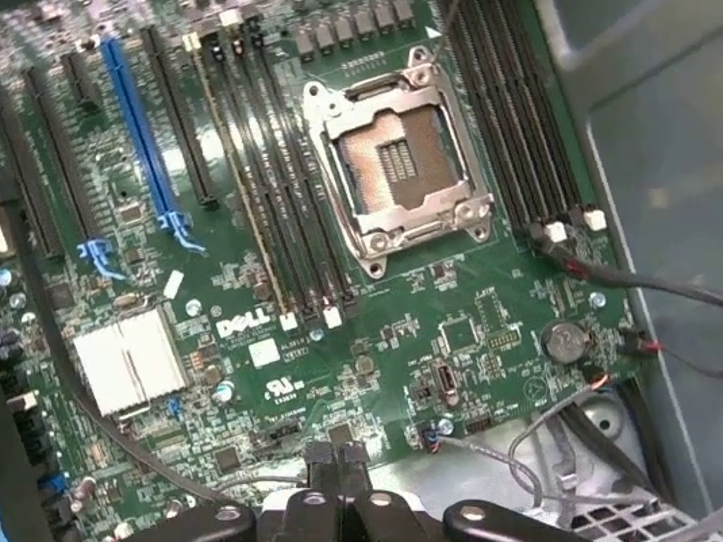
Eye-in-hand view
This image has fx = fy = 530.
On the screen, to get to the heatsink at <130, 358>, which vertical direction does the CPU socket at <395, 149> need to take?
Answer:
down
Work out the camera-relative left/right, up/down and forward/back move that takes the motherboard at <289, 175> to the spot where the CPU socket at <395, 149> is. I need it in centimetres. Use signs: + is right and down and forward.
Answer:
[5.3, -1.3, 0.2]
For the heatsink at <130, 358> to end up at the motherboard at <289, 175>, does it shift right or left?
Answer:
right
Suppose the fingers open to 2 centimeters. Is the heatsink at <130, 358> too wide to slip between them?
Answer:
yes
